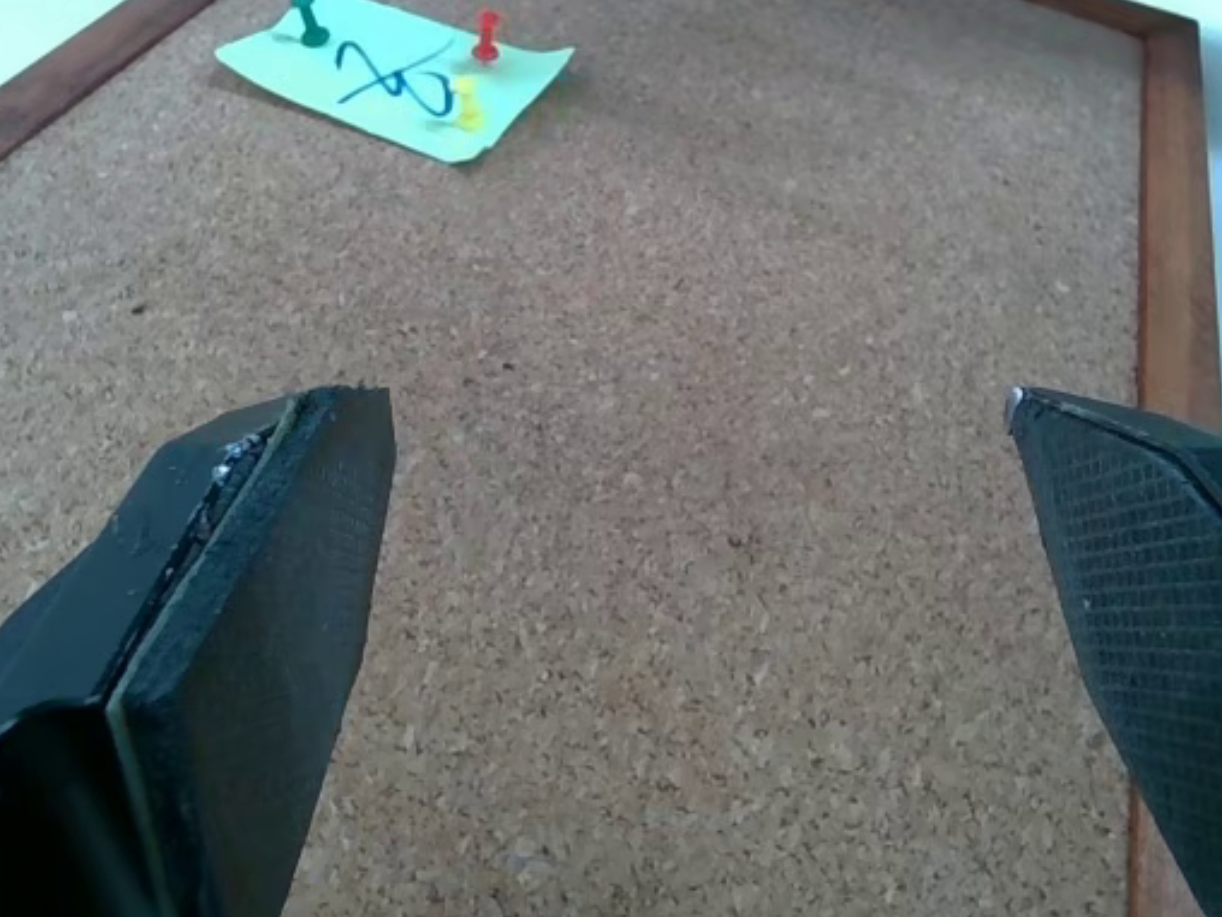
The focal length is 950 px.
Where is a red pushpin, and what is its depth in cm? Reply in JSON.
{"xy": [484, 54], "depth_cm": 26.8}
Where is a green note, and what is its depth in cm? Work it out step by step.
Position in the image: (388, 66)
Opposite edges: (260, 34), (523, 110)
Size in pixels = √((523 - 260)² + (110 - 34)²) = 274 px
Actual size ≈ 7.9 cm
Depth = focal length × actual size / size in pixels = 950 × 7.9 / 274 = 27.4 cm
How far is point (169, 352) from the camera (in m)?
0.196
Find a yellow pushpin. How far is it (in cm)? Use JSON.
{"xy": [472, 116], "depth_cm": 25.2}
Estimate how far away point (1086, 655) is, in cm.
9.0
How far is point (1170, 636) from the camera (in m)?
0.075
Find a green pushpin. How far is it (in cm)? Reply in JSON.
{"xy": [301, 1], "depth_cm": 26.2}
